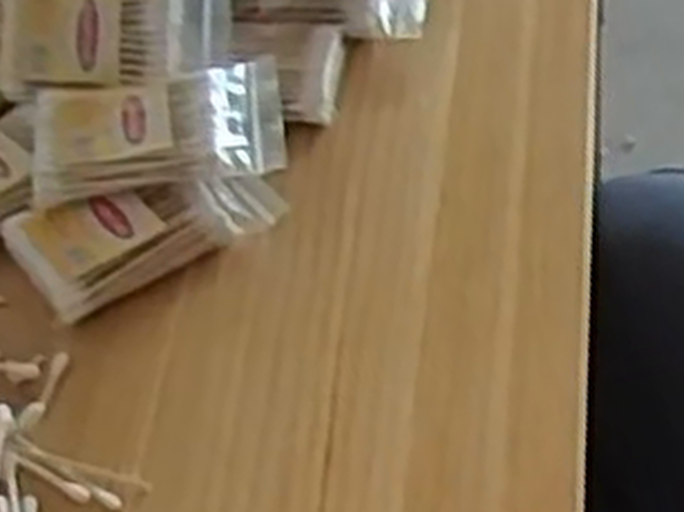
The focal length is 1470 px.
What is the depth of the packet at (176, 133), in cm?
58.3
